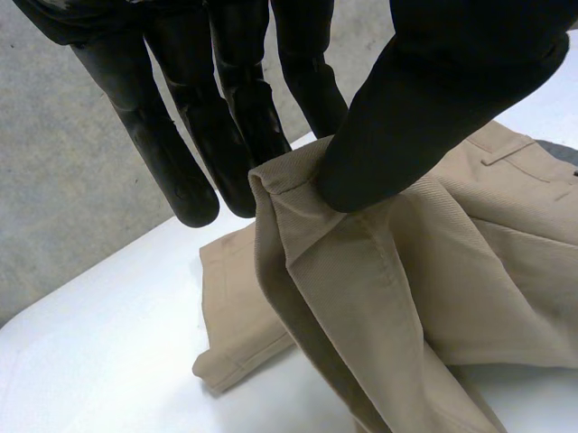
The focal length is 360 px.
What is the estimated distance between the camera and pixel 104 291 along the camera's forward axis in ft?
1.883

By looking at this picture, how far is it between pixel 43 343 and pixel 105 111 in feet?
1.299

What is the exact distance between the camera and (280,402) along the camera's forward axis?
0.276 metres

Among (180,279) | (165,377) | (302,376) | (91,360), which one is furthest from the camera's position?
(180,279)

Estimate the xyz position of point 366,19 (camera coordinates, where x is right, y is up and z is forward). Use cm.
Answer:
(18.0, 47.2, 82.9)

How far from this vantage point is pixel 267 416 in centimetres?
27.1

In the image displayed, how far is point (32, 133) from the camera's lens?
593 mm

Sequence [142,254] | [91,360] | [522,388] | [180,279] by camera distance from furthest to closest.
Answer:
[142,254] → [180,279] → [91,360] → [522,388]

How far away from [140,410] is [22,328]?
0.402 m

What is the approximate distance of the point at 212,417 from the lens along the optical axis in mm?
290

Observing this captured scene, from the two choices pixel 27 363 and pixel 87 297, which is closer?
pixel 27 363

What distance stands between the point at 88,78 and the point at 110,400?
0.523 meters

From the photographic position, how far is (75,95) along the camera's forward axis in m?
0.606

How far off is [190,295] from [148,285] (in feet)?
0.346

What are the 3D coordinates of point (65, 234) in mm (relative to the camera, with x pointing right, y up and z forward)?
(-420, -27, 658)

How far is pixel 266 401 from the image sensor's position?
0.281m

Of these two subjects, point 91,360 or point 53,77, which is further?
point 53,77

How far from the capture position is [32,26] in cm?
55.6

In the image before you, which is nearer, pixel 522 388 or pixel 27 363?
pixel 522 388

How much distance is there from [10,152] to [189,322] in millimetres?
455

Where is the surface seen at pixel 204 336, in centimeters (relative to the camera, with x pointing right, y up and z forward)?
(-9.1, -12.5, 37.8)

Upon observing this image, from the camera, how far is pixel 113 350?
42.7 cm

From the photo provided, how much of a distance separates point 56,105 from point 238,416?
0.593m
